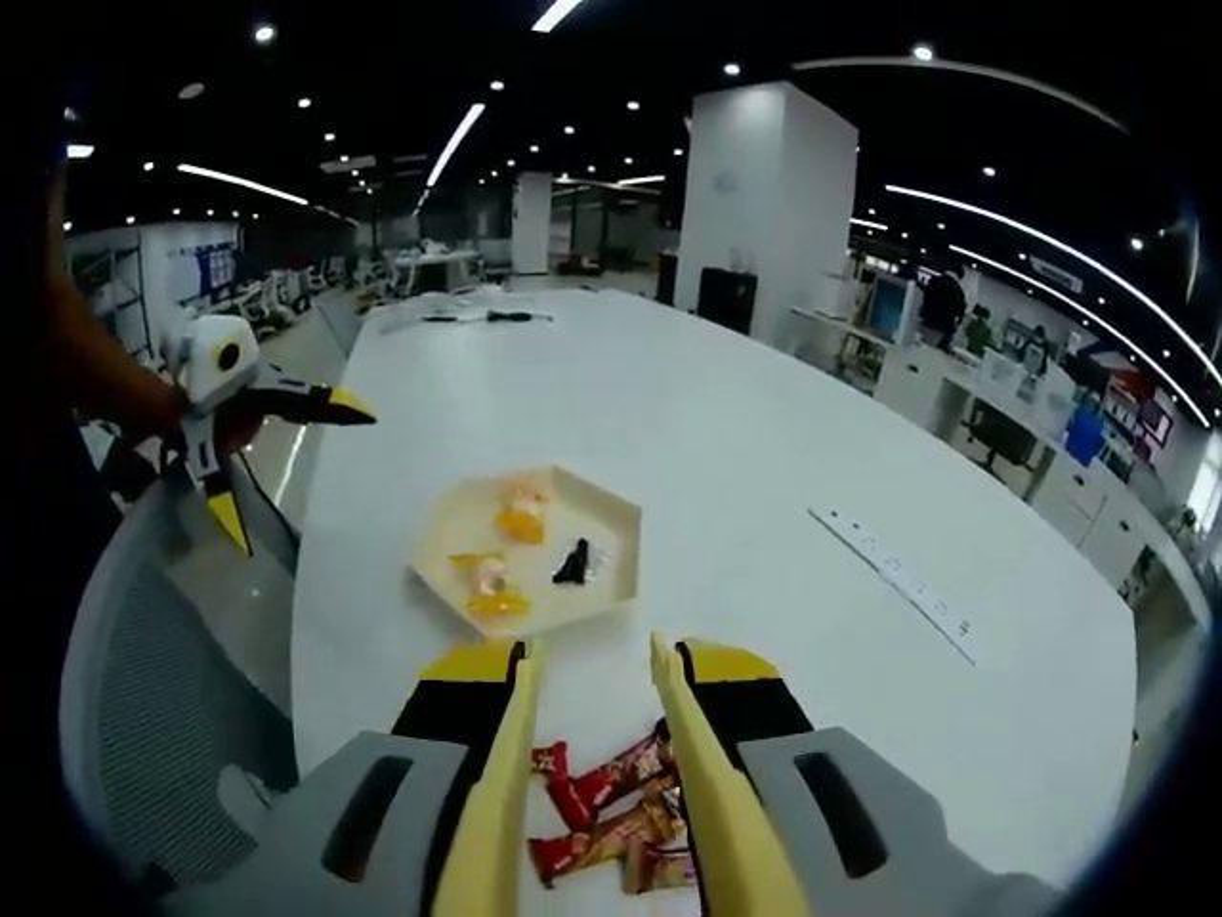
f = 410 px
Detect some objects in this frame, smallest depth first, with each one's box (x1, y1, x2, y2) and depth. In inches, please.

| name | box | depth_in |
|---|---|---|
| red candy bar | [531, 722, 672, 831] | 7.2 |
| orange wrapped candy | [451, 552, 531, 617] | 12.0 |
| orange wrapped candy | [496, 480, 548, 544] | 14.9 |
| beige hexagonal tray | [411, 466, 642, 636] | 15.5 |
| white paper strip | [808, 508, 980, 665] | 17.1 |
| gray mesh chair | [315, 294, 361, 355] | 38.1 |
| white cabinet | [874, 348, 945, 430] | 67.7 |

